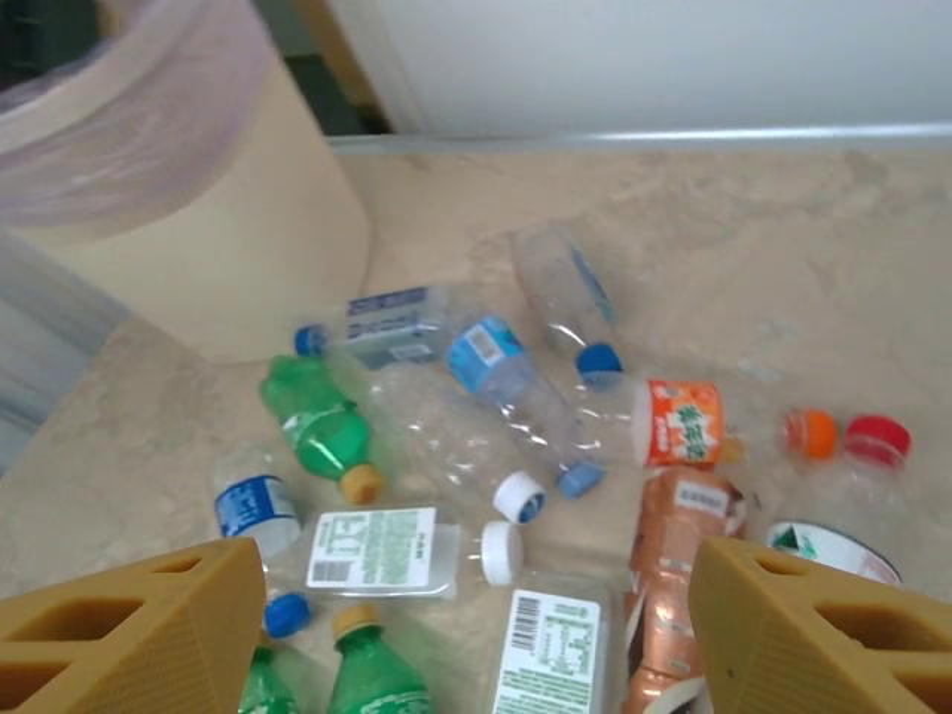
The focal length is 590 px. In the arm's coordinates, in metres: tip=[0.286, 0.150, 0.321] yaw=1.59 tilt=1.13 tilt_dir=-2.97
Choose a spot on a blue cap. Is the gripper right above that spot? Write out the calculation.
Blue cap: at (289, 610)
Going straight down, the gripper lands: below the image
Offset right in the image ≈ -0.232 m
Offset up in the image ≈ 0.069 m
Image right, in the arm's axes = (cos(yaw), sin(yaw)) = (cos(1.59), sin(1.59)) = (-0.019, 1.000)
Image up, in the arm's axes = (-sin(yaw), cos(yaw)) = (-1.000, -0.019)
Move = offset right × image right + offset up × image up = -0.232 × (-0.019, 1.000) + 0.069 × (-1.000, -0.019) = (-0.065, -0.233) m
New position = tip + move = (0.286, 0.150) + (-0.065, -0.233) = (0.221, -0.083) m
Length of the move = √((-0.065)² + (-0.233)²) = 0.242 m
Lined up (within 0.02 m)? 0.242 ≥ 0.02, so no
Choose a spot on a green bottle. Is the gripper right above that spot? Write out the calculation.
Green bottle: at (325, 427)
Going straight down, the gripper lands: below the image
Offset right in the image ≈ -0.210 m
Offset up in the image ≈ 0.197 m
Image right, in the arm's axes = (cos(yaw), sin(yaw)) = (cos(1.59), sin(1.59)) = (-0.019, 1.000)
Image up, in the arm's axes = (-sin(yaw), cos(yaw)) = (-1.000, -0.019)
Move = offset right × image right + offset up × image up = -0.210 × (-0.019, 1.000) + 0.197 × (-1.000, -0.019) = (-0.193, -0.214) m
New position = tip + move = (0.286, 0.150) + (-0.193, -0.214) = (0.093, -0.064) m
Length of the move = √((-0.193)² + (-0.214)²) = 0.288 m
Lined up (within 0.02 m)? 0.288 ≥ 0.02, so no
